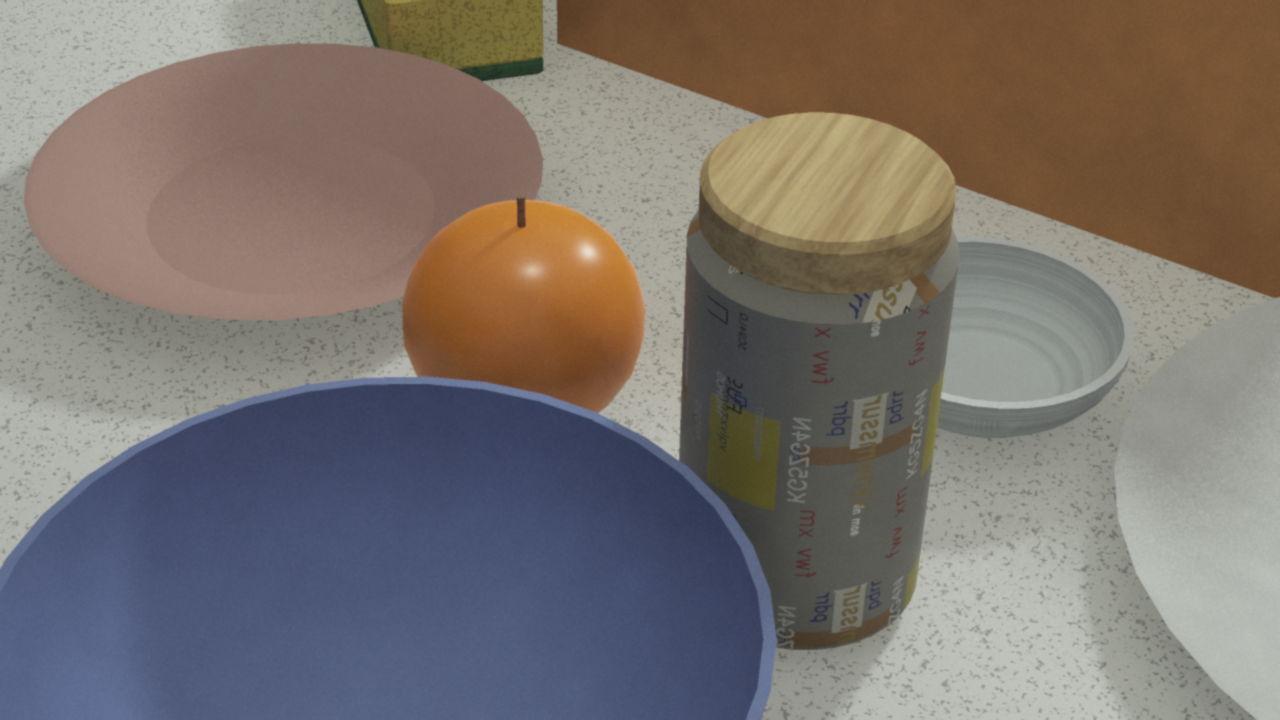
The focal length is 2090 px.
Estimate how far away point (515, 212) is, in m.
0.611
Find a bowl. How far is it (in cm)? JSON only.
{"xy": [1028, 340], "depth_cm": 66.7}
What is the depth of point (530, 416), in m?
0.543
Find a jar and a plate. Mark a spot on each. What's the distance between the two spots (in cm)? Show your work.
Jar: at (820, 359), depth ≈ 49.6 cm
Plate: at (274, 178), depth ≈ 73.7 cm
Gap across the image ≈ 18.3 cm
Depth gap = 73.7 − 49.6 = 24.1 cm
Straight-line distance = √(gap across the image² + depth gap²) = √(18.3² + 24.1²) = 30.3 cm
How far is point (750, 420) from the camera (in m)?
0.514
